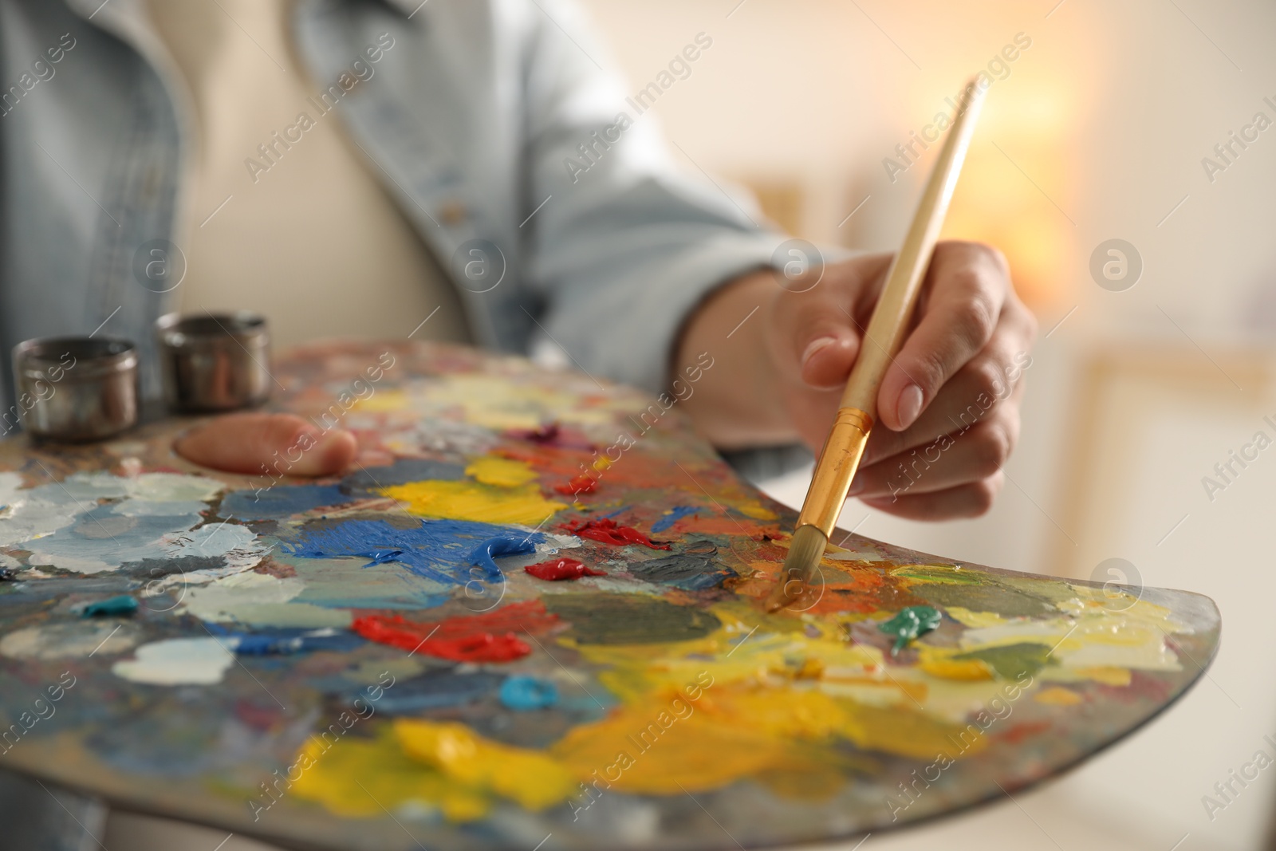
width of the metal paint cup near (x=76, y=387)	4.2 cm.
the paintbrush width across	0.9 cm.
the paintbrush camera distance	40.2 cm.
